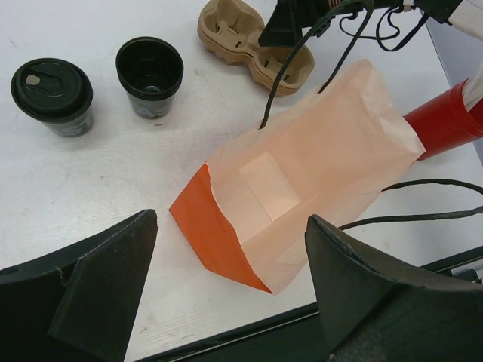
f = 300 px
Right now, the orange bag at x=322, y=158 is 0.296 m from the gripper tips.
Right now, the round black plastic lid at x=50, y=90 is 0.341 m from the gripper tips.
